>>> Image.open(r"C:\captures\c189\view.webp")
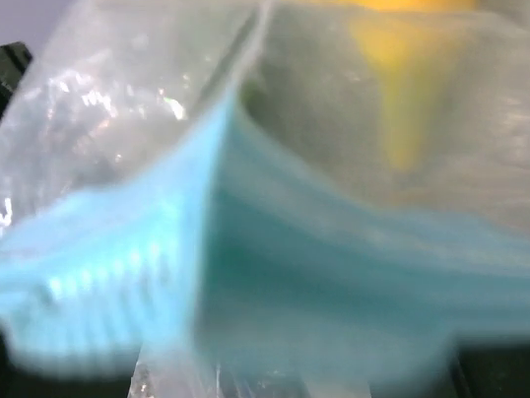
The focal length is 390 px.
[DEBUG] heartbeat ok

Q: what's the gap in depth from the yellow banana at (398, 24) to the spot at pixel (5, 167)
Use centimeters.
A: 4.1 cm
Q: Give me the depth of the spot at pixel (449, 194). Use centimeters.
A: 12.1 cm
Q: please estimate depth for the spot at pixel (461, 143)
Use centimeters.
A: 11.4 cm
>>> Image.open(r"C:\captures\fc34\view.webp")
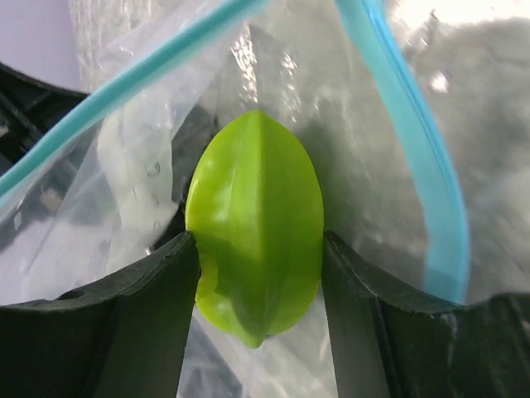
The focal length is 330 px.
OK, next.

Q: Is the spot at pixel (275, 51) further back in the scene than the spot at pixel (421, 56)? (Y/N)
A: Y
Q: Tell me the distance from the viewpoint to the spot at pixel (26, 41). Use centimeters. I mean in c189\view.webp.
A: 52.1 cm
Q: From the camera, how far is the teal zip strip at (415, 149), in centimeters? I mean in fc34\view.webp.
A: 11.1 cm
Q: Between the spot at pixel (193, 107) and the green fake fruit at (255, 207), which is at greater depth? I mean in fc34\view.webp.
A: the spot at pixel (193, 107)
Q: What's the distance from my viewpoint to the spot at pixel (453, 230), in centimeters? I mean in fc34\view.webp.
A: 10.7 cm
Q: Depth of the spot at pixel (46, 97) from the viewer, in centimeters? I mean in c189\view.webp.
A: 17.6 cm
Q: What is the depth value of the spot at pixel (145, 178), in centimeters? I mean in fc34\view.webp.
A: 18.7 cm
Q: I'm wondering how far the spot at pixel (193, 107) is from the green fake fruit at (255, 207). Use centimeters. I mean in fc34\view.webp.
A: 11.0 cm
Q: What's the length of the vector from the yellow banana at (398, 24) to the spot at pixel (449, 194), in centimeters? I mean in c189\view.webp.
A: 5.5 cm
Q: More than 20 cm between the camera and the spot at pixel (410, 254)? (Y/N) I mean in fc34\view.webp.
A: N
